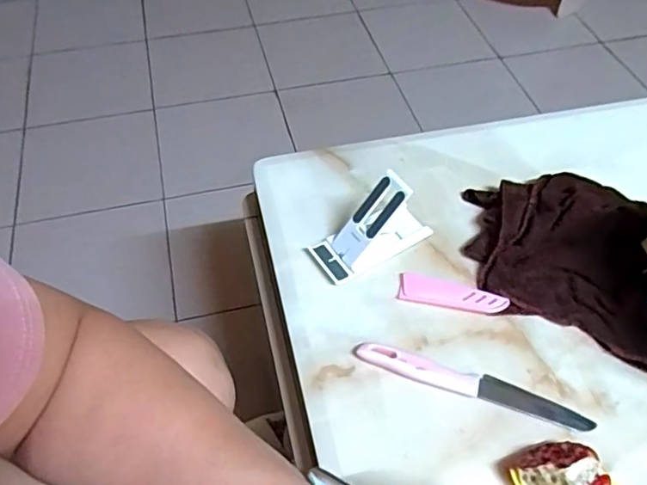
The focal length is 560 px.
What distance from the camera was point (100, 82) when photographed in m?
1.427

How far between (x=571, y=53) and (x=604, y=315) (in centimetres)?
132.8

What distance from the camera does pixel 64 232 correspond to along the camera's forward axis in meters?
1.119

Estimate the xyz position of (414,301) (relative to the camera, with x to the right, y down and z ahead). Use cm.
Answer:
(8.4, 5.5, 52.3)

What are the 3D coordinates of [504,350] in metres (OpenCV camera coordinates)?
(0.159, 0.095, 0.496)

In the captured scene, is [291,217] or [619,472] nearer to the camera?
[619,472]

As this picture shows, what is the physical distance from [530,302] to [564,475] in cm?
17.0

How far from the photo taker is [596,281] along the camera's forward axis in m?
0.521

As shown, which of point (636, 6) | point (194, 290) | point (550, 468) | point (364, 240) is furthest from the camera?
point (636, 6)

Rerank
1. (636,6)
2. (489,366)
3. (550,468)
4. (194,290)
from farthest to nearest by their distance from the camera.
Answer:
(636,6) > (194,290) > (489,366) > (550,468)

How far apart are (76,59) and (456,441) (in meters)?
1.369

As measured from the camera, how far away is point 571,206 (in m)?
0.546

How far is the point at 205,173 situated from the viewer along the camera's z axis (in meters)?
1.593

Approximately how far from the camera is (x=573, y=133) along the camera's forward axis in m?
0.670

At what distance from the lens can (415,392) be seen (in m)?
0.467

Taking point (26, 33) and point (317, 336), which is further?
point (26, 33)

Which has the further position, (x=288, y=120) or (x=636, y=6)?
(x=636, y=6)

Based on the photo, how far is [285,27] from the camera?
1.612 meters

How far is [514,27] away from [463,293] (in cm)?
140.3

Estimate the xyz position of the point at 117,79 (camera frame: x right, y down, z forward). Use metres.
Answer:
(-0.535, -0.423, 1.438)

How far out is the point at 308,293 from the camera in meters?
0.528

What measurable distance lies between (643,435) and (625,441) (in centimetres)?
1.7

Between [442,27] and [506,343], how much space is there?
4.673ft
